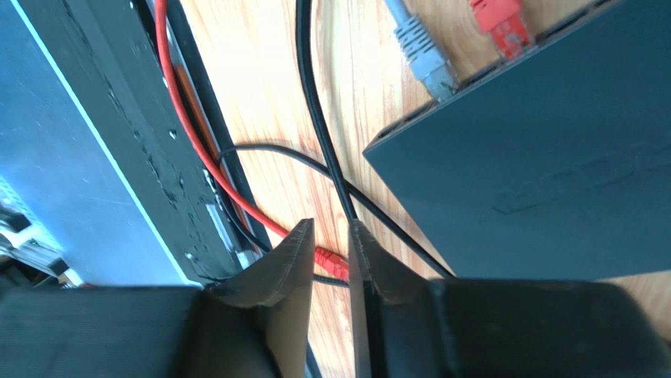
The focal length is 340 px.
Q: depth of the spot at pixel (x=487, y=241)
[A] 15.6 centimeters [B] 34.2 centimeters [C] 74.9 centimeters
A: [A] 15.6 centimeters
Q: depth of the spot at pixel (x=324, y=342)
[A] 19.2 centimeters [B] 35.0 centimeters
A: [B] 35.0 centimeters
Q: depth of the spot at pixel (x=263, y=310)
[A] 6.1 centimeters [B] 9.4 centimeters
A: [A] 6.1 centimeters
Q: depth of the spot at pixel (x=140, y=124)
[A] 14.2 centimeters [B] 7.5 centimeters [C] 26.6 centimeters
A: [C] 26.6 centimeters
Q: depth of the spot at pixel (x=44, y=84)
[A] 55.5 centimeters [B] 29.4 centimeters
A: [B] 29.4 centimeters
